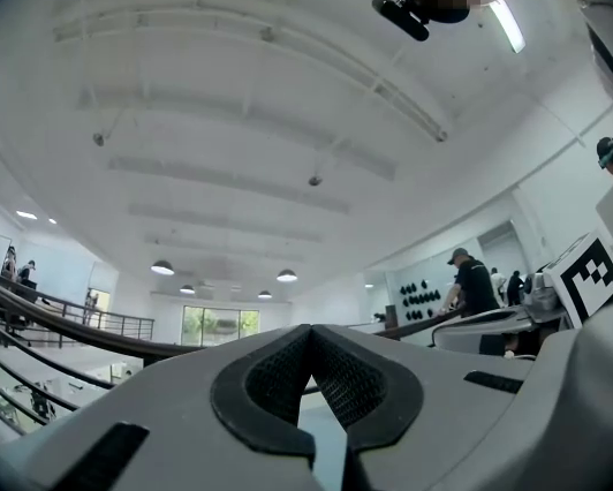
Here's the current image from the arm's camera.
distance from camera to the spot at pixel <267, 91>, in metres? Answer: The camera is 1.767 m from the spot at pixel <267, 91>.
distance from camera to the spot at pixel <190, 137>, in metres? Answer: The camera is 2.166 m from the spot at pixel <190, 137>.
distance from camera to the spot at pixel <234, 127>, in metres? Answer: The camera is 2.165 m from the spot at pixel <234, 127>.
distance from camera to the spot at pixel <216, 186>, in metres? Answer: The camera is 3.051 m from the spot at pixel <216, 186>.
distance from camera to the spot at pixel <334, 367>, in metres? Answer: The camera is 0.079 m from the spot at pixel <334, 367>.
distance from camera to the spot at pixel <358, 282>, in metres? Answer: The camera is 4.299 m from the spot at pixel <358, 282>.
